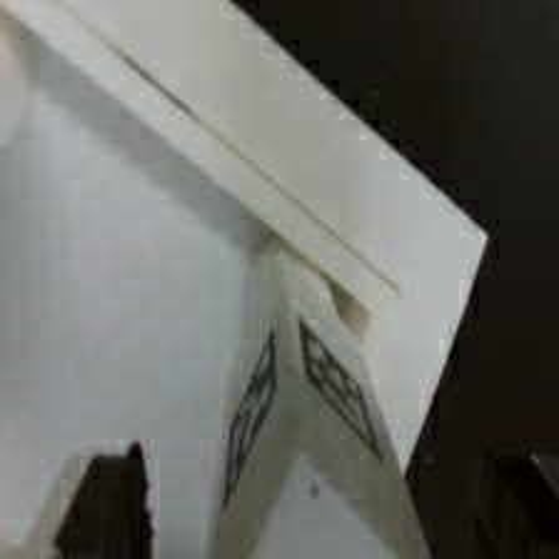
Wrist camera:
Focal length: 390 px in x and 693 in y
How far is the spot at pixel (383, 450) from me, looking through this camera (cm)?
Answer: 9
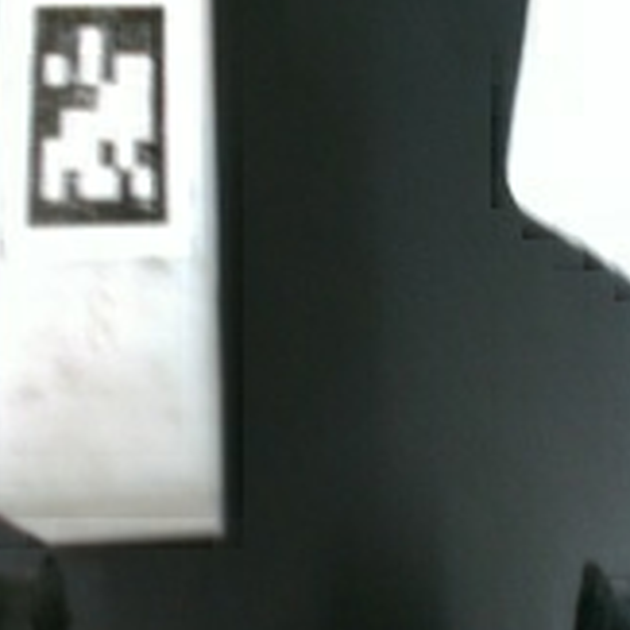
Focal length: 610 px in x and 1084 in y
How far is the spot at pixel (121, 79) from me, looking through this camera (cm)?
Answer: 9
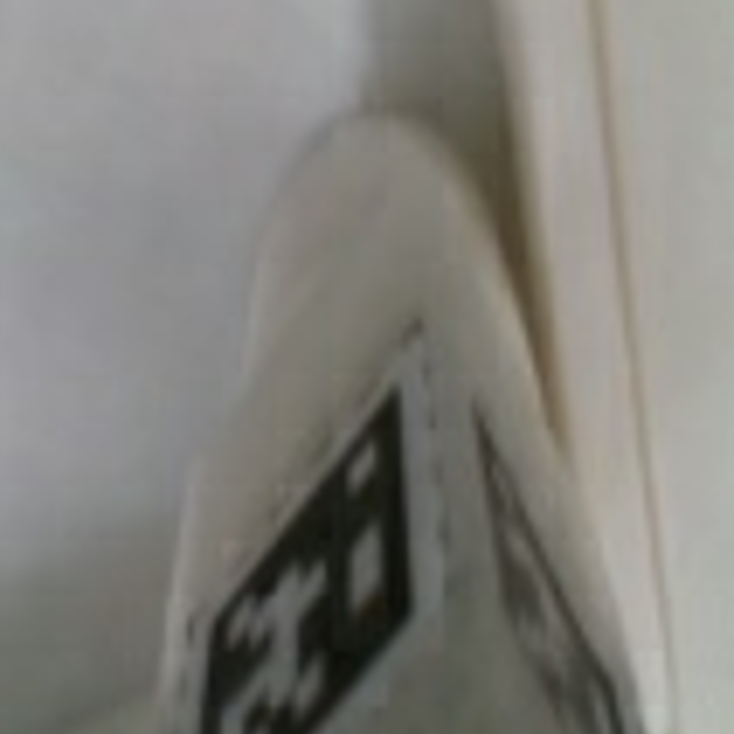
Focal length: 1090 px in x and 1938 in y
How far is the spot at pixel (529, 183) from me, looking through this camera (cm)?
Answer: 11
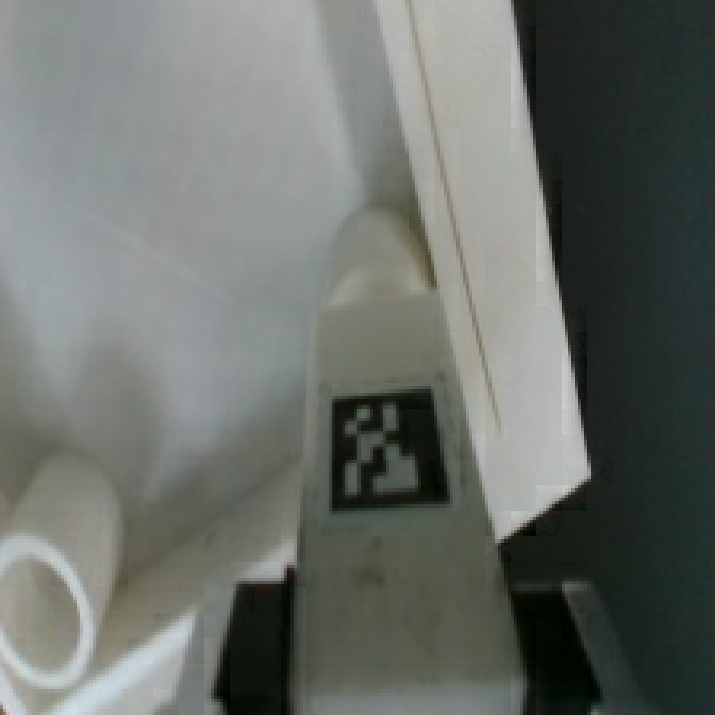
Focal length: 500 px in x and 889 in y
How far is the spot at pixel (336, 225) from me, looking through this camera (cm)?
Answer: 15
